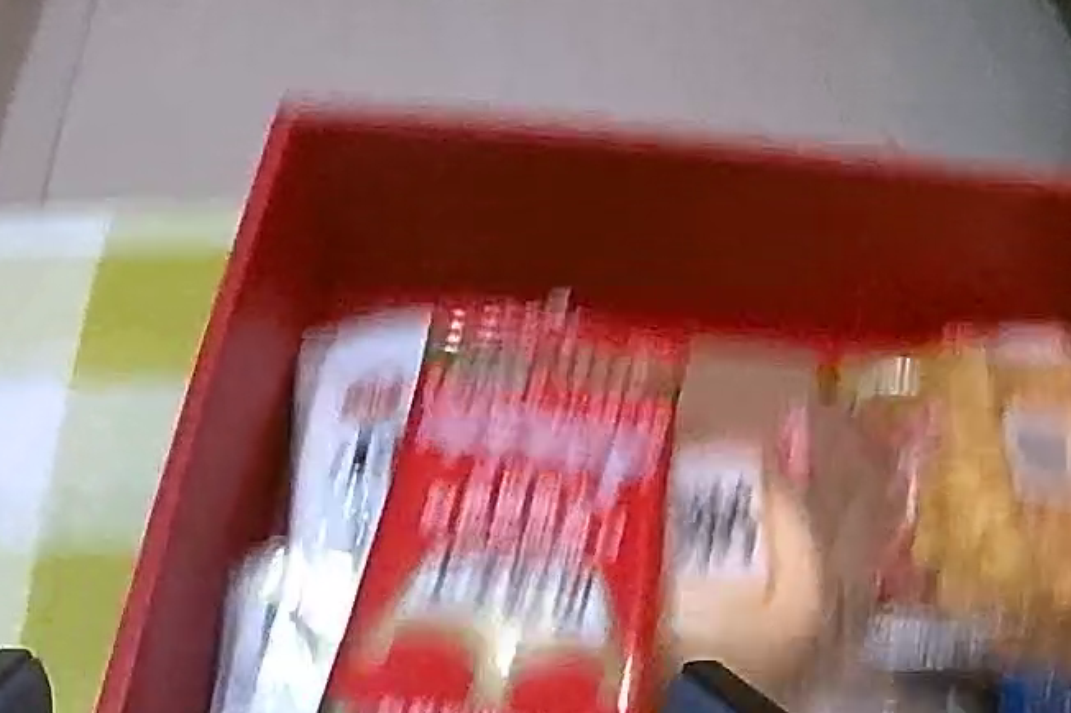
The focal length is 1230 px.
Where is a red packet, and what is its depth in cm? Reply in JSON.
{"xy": [491, 677], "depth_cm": 21.2}
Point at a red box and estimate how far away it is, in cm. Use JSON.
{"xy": [372, 209], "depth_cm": 33.2}
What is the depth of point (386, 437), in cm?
29.1
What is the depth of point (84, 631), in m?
0.297
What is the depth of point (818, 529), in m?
0.258
